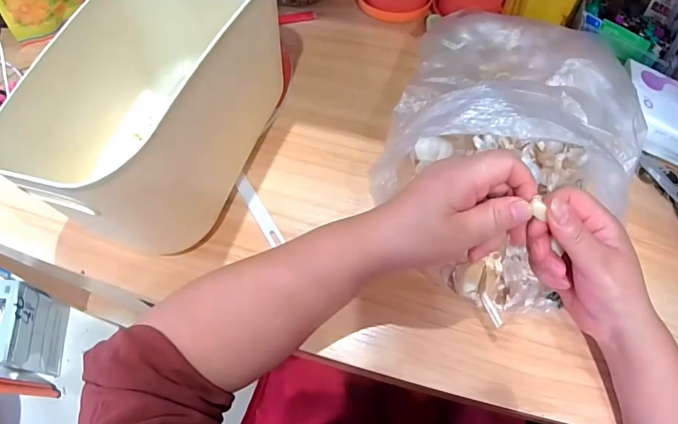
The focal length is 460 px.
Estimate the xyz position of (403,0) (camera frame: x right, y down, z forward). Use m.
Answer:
(0.069, -0.243, 0.486)

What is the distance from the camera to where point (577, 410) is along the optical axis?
12.47 inches

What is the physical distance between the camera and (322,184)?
0.415m

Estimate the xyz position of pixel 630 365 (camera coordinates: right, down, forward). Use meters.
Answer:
(0.215, 0.104, 0.278)

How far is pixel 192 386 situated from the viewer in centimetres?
28.8

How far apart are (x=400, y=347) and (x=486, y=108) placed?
193 millimetres

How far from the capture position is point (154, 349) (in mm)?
288

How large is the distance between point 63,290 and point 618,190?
1.198 m

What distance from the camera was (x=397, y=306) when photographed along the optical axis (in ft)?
1.194

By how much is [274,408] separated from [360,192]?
0.321m

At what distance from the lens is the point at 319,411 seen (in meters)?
0.547

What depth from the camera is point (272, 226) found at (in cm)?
39.8

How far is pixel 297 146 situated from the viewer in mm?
434

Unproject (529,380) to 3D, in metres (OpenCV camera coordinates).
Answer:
(0.154, 0.132, 0.331)

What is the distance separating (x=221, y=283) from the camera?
31.6 cm
